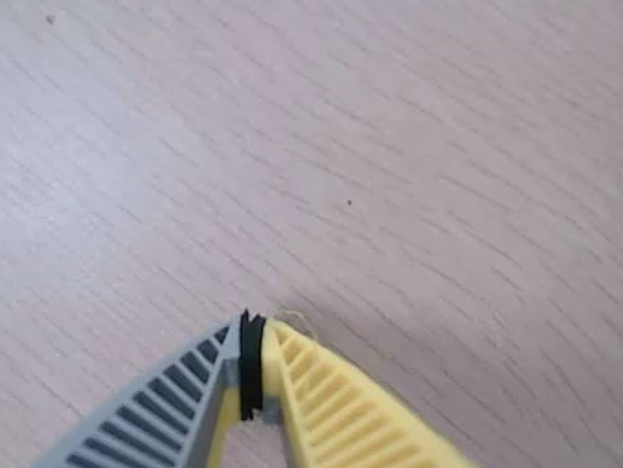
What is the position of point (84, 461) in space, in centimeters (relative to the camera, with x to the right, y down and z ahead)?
(-3.0, 3.0, 8.7)

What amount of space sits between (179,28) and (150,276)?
0.159 feet

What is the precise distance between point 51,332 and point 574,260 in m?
0.104

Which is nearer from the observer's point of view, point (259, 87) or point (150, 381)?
point (150, 381)

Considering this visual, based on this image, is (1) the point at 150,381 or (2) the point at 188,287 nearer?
(1) the point at 150,381

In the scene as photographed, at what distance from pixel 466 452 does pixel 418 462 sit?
0.150 feet

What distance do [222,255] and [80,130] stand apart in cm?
3.7

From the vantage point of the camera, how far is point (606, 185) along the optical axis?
0.123 m

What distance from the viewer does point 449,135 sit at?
12.4 cm

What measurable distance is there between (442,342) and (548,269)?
0.078 feet

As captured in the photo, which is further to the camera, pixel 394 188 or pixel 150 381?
pixel 394 188

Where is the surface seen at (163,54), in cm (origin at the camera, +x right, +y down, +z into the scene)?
(-2.8, -3.4, 12.6)

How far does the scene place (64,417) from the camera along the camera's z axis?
13.6cm

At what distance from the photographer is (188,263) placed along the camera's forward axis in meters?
0.130

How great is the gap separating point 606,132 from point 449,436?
6.4 centimetres

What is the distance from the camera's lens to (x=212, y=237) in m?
0.129

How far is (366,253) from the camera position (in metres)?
0.128

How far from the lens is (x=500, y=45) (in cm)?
12.1

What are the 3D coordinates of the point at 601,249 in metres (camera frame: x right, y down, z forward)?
(0.053, 0.003, 0.124)

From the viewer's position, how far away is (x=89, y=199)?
13.0 cm

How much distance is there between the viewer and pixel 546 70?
0.121 m
